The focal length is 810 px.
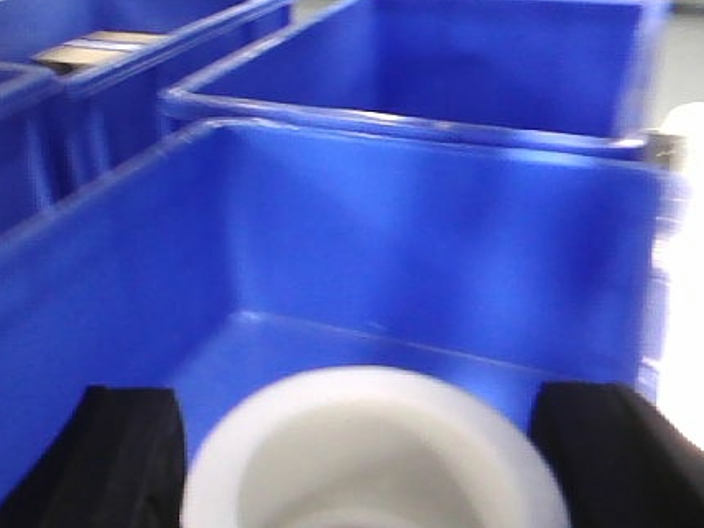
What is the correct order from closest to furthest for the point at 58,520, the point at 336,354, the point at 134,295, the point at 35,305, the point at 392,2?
1. the point at 58,520
2. the point at 35,305
3. the point at 134,295
4. the point at 336,354
5. the point at 392,2

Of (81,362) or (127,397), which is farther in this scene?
(81,362)

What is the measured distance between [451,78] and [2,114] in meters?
0.590

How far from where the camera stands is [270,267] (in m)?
0.629

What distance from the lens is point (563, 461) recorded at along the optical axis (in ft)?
0.339

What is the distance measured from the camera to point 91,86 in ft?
2.223

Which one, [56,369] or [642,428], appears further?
[56,369]

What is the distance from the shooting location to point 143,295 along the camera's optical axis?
52.7cm

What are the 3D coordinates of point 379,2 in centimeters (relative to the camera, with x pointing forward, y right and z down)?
(100.7, 3.4, -33.2)

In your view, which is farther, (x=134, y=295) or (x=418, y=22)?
(x=418, y=22)

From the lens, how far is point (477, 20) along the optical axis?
3.217ft

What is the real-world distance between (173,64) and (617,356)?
0.494m

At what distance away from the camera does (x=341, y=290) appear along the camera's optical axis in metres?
0.617

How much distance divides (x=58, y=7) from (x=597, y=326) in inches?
34.18

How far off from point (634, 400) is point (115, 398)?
2.86 inches

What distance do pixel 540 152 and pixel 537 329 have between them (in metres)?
0.127

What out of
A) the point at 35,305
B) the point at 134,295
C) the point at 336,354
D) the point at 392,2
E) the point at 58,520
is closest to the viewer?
the point at 58,520

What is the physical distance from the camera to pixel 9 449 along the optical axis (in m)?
0.435

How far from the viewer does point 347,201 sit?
0.578 metres

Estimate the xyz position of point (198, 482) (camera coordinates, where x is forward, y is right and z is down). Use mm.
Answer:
(112, -21, 30)

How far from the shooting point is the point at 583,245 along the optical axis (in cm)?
52.7

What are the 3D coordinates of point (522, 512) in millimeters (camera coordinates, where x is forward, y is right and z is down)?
(101, 21, 30)

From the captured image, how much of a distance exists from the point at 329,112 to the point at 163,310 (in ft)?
0.604
